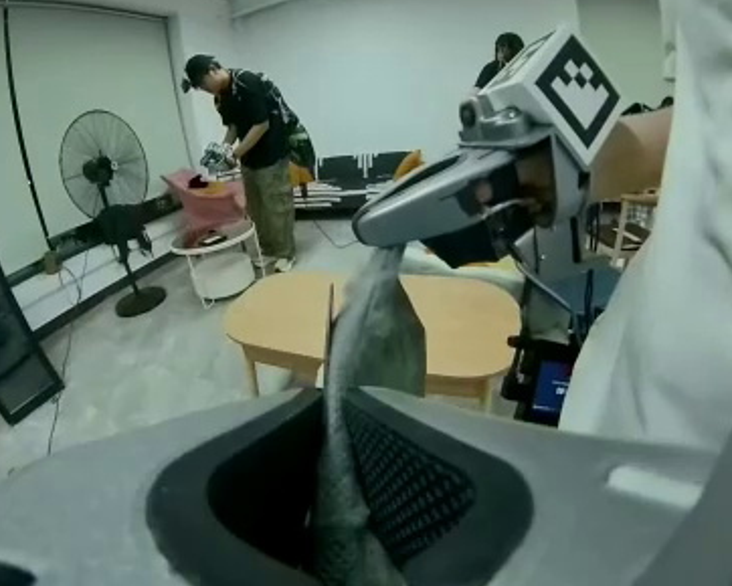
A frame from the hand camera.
Can you see whether the spot at 144,174 or the spot at 106,172 is farther from the camera? the spot at 144,174
Who is nearer to the camera, the floor fan at 106,164 or the spot at 441,122? the floor fan at 106,164
Checking: how far is the spot at 128,170 from my camera right now? 165 centimeters
